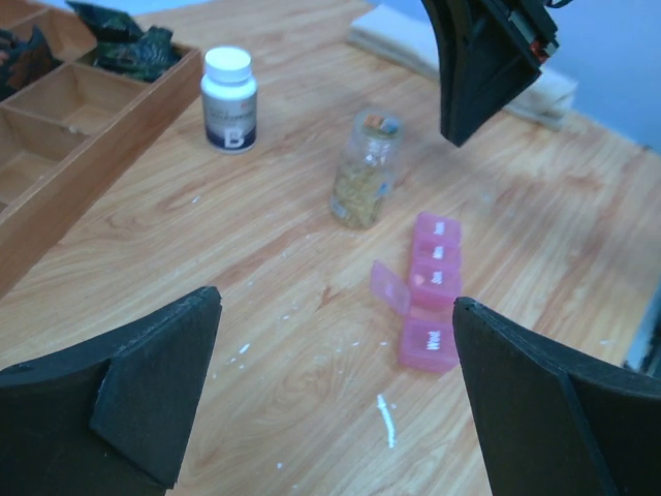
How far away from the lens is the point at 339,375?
0.910 ft

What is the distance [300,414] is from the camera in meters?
0.257

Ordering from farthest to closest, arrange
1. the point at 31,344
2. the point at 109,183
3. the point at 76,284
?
the point at 109,183
the point at 76,284
the point at 31,344

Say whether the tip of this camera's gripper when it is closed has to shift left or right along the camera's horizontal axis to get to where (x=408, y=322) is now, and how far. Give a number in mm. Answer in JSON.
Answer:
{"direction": "right", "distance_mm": 51}

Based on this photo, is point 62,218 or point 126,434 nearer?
point 126,434

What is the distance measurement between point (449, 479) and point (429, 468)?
0.045 feet

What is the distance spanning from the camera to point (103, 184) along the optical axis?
0.342 m

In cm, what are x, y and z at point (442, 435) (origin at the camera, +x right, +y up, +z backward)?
(6.9, -12.0, -26.3)

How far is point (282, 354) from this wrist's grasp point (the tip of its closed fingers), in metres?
0.146

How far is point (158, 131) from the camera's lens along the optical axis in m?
0.400

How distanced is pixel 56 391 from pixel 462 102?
31.7 centimetres

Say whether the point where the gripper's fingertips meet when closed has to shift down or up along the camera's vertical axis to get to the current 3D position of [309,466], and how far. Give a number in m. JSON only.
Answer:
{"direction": "down", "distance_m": 0.109}

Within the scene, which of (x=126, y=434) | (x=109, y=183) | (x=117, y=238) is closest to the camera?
(x=126, y=434)

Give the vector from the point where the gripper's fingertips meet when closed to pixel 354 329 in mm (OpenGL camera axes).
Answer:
(14, -39, -153)

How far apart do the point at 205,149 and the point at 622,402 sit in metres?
0.405

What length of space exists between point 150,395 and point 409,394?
0.213m

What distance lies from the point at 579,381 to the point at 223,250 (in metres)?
0.290

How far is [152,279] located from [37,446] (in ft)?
0.841

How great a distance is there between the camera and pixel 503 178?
1.487ft

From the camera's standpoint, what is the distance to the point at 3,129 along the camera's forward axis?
12.99 inches

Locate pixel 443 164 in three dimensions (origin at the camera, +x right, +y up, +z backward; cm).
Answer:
(11.9, 9.7, -45.1)

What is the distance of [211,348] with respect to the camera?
0.470ft

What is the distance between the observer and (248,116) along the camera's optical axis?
380 millimetres

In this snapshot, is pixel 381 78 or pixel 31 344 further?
pixel 381 78

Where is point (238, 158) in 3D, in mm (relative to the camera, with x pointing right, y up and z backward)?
(-99, 93, -402)

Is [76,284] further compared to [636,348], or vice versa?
[636,348]

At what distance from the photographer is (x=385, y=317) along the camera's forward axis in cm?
31.3
